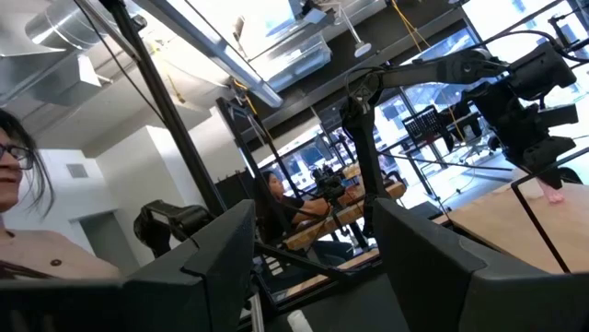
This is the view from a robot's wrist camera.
[request] checking depth order, the point at x=502, y=67 or the point at x=141, y=138 nearer the camera?
[reply] point at x=502, y=67
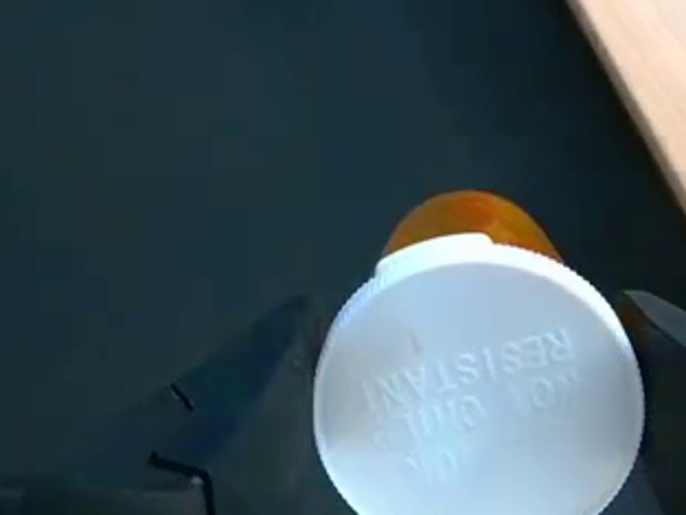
[request] checking depth order, the point at x=255, y=126 or the point at x=544, y=467 nearer the camera?
[reply] point at x=544, y=467
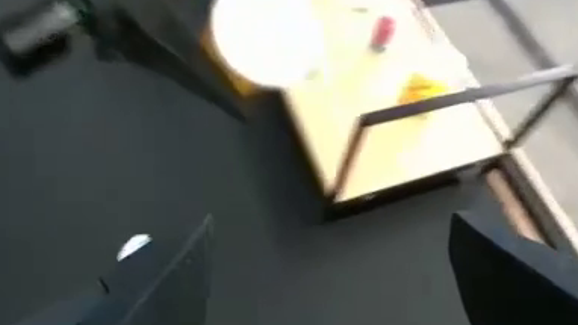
[request] checking depth order, the point at x=285, y=50 or the point at x=540, y=58 nearer the camera?
[reply] point at x=285, y=50
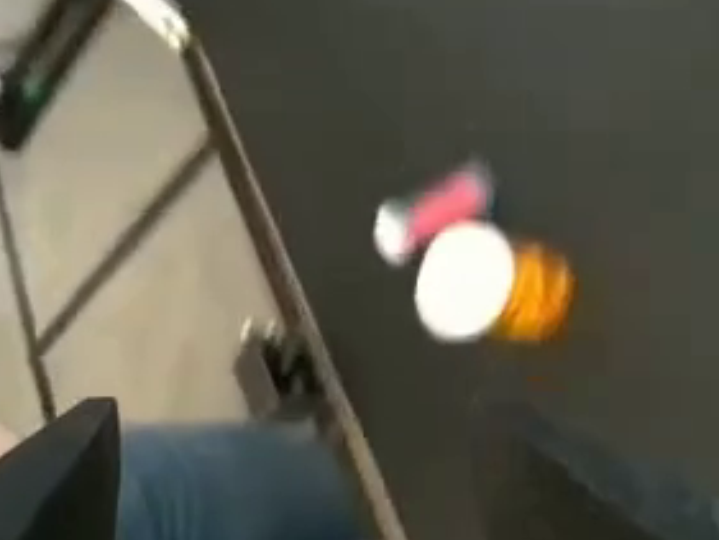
[request] checking depth order, the point at x=656, y=351 or the point at x=346, y=367 nearer the camera?
[reply] point at x=656, y=351
